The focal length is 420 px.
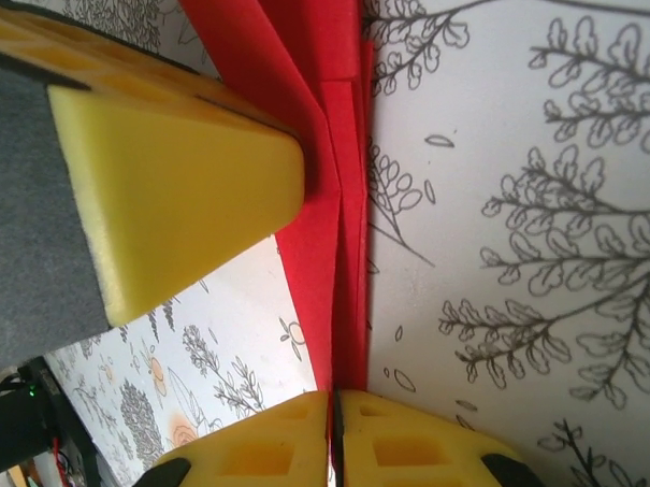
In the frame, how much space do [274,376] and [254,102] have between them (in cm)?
7.0

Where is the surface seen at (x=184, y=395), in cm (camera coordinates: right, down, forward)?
(-5.5, 5.9, 16.3)

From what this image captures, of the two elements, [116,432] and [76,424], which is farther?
[76,424]

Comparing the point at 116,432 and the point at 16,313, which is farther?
the point at 116,432

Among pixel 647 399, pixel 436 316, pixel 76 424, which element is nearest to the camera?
pixel 647 399

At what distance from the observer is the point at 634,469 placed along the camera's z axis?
2.14 inches

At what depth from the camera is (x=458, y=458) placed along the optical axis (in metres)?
0.061

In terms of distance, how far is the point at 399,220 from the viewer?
7.3cm

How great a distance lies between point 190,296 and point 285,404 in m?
0.070

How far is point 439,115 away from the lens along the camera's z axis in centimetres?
6.4

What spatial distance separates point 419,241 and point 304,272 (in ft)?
0.091

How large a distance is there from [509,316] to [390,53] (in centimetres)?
4.5

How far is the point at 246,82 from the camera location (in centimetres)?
8.7

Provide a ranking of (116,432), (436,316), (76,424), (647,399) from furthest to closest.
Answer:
(76,424) > (116,432) > (436,316) > (647,399)

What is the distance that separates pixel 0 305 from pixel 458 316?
70 millimetres

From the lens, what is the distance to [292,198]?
78mm

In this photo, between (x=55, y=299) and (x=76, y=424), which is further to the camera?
(x=76, y=424)

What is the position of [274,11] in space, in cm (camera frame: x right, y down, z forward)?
(-0.9, -4.2, 7.5)

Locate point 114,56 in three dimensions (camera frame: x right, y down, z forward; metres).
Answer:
(-0.042, -0.037, 0.083)

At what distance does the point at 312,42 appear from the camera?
0.238 feet

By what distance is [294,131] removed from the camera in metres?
0.080

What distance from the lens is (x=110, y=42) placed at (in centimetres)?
8.9
